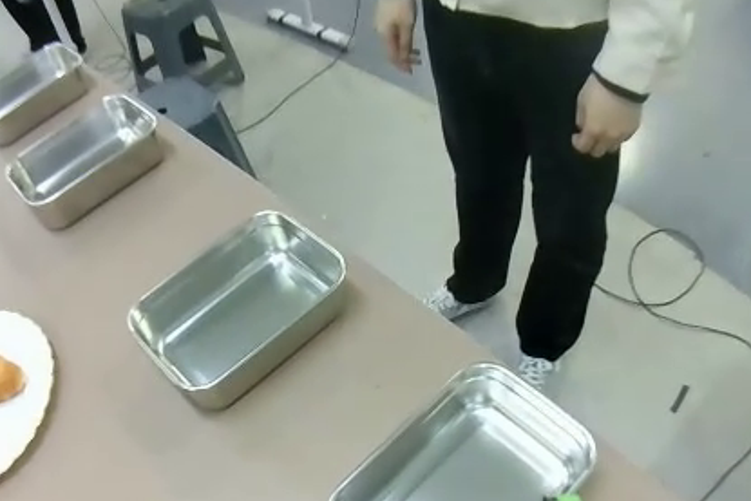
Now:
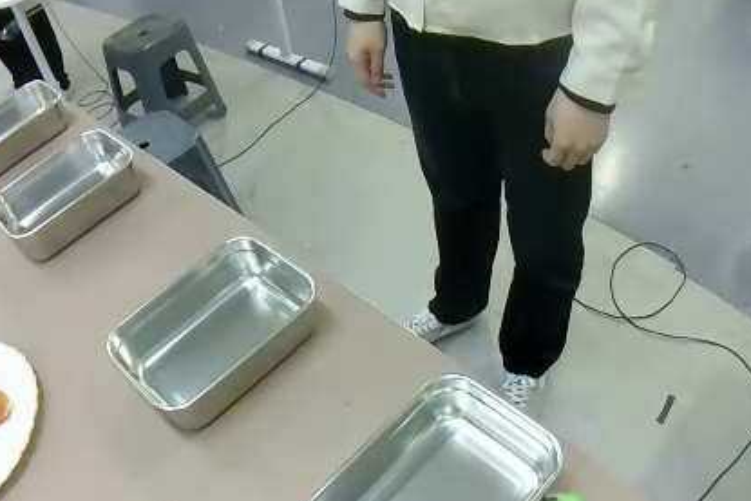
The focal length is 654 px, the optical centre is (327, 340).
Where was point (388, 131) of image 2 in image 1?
[408, 104]
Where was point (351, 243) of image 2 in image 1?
[369, 216]
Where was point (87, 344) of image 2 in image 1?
[107, 317]
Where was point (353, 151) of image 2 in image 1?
[373, 123]
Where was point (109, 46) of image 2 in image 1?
[128, 10]
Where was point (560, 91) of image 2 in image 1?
[593, 77]
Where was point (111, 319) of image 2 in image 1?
[132, 292]
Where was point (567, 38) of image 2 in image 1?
[603, 24]
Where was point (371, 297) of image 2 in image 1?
[388, 272]
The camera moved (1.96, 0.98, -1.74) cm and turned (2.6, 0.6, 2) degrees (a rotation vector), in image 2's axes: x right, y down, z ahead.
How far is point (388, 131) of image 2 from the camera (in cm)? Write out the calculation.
Match in image 1: (408, 104)
Lens distortion: too large to triangulate
Estimated depth ≈ 225.9 cm
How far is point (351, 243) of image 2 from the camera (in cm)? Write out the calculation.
Match in image 1: (369, 216)
Lens distortion: small
Corrected for the turn = (369, 216) rotated by (-2.6, -0.6, -2) degrees = (358, 245)
Shift in x = 358 - 351 = 7 px, too small to triangulate
Estimated depth ≈ 195.2 cm
